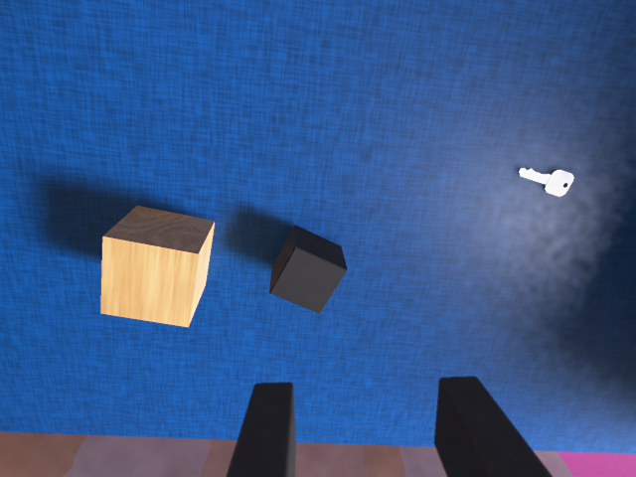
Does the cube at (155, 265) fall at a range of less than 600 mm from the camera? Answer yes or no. Yes.
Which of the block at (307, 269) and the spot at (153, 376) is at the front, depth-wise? The block at (307, 269).
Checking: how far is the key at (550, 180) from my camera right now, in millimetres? 299 mm.
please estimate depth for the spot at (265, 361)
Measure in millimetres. 358 mm.
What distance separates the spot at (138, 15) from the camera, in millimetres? 242 mm.
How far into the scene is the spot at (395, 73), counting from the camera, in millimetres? 264 mm.
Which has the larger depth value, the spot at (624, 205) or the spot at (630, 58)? The spot at (624, 205).
